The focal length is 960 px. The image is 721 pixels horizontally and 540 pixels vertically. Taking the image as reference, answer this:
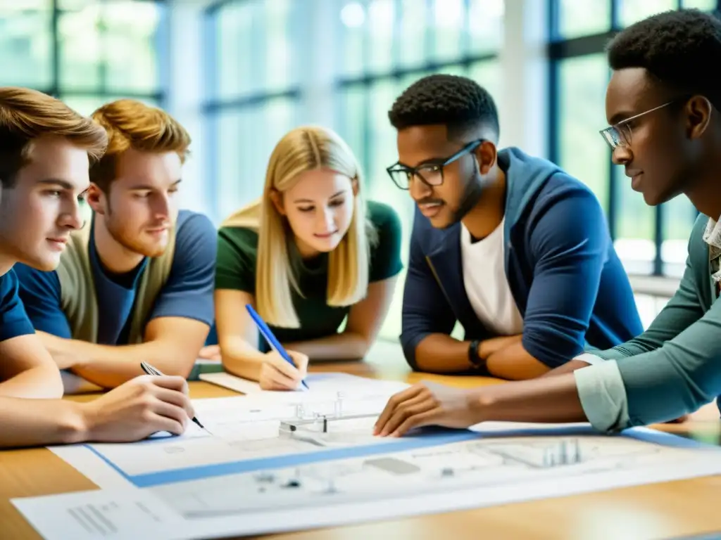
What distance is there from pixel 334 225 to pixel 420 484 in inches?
52.4

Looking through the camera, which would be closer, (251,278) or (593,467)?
(593,467)

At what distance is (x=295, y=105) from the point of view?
8922mm

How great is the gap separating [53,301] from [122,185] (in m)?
0.32

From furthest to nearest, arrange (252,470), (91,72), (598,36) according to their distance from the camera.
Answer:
(91,72), (598,36), (252,470)

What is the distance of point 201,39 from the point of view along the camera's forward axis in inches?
428

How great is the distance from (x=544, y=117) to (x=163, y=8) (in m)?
6.27

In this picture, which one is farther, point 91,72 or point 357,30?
point 91,72

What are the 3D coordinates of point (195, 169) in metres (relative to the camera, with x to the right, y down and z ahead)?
(-1.88, -1.15, 10.92)

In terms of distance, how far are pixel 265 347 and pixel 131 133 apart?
3.04 feet

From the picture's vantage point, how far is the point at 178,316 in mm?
2299

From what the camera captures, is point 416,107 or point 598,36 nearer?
point 416,107

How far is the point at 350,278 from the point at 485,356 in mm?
517

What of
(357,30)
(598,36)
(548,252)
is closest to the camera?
(548,252)

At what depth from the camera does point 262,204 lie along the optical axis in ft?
8.44

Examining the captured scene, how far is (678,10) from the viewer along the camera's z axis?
1.67 m

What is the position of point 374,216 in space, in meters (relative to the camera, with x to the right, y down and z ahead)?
(0.04, -0.16, 2.77)

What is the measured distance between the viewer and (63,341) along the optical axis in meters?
2.09

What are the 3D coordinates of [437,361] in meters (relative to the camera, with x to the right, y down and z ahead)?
(0.19, 0.22, 2.33)

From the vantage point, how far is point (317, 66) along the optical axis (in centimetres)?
844

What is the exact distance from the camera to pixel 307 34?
8.53m

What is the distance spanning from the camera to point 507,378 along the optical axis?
2203mm

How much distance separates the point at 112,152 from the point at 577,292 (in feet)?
3.58
